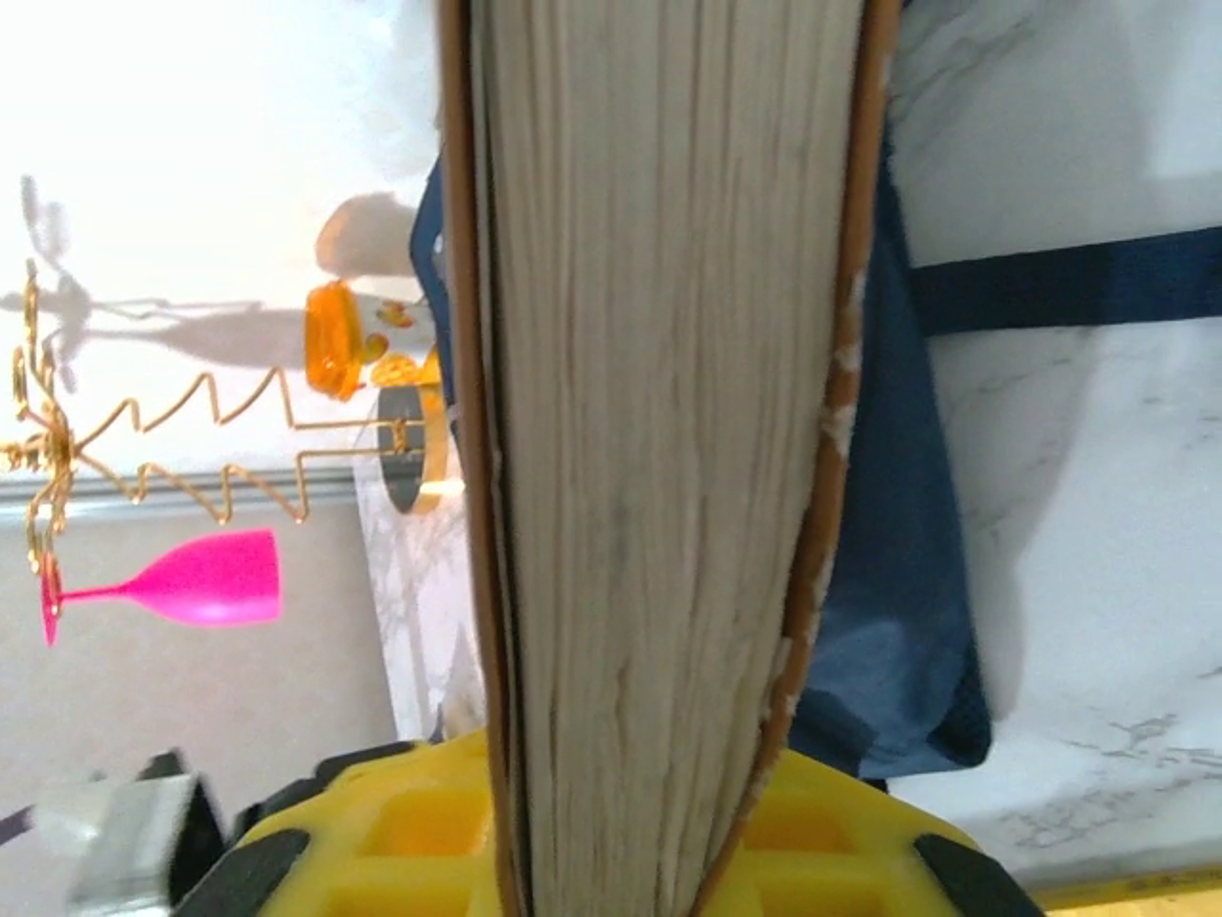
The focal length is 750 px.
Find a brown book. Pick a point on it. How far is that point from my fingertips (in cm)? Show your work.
Where the fingertips would meet: pixel (615, 754), depth: about 9.3 cm
Brown book: pixel (659, 163), depth: about 5.3 cm
Forward = object depth - fingertip depth = 5.3 - 9.3 = -4.0 cm
Right of the fingertips: about 0.3 cm
Down from the fingertips: about -5.7 cm
Straight-line distance = sqrt(forward^2 + right^2 + down^2) = sqrt((-4.0)^2 + 0.3^2 + (-5.7)^2) = 7.0 cm
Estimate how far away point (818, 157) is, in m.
0.054
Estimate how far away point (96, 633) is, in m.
0.820
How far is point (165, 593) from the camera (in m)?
0.619
